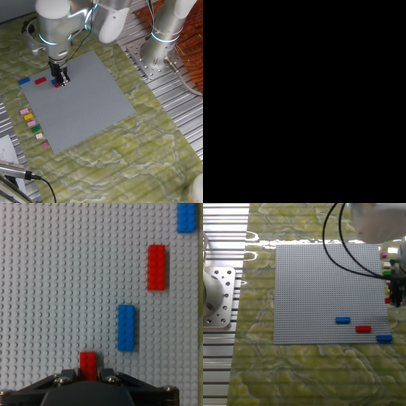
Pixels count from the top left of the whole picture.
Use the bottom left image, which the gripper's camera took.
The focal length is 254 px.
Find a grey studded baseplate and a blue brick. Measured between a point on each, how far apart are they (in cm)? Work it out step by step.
Grey studded baseplate: pixel (11, 287), depth ≈ 26.5 cm
Blue brick: pixel (125, 327), depth ≈ 26.0 cm
Difference across the image ≈ 12.4 cm
Depth difference = 26.5 - 26.0 = 0.5 cm
Total distance = √(difference across the image² + depth difference²) = √(12.4² + 0.5²) = 12.4 cm
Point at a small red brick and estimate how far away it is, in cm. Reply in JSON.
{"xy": [88, 362], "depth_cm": 25.6}
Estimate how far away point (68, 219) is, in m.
0.271
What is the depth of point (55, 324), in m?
0.264
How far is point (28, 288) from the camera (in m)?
0.266
